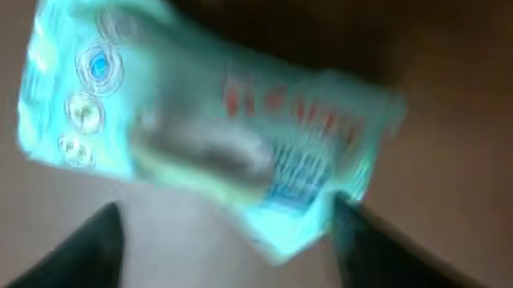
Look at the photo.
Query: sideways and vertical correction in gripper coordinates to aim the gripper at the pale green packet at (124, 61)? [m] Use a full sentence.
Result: The in-plane displacement from the gripper axis to the pale green packet at (124, 61) amounts to 0.028 metres to the left and 0.041 metres up.
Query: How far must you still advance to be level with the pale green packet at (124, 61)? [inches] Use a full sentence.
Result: Counting only the direction the gripper points, the pale green packet at (124, 61) is ahead of the jaw tips by 1.0 inches.
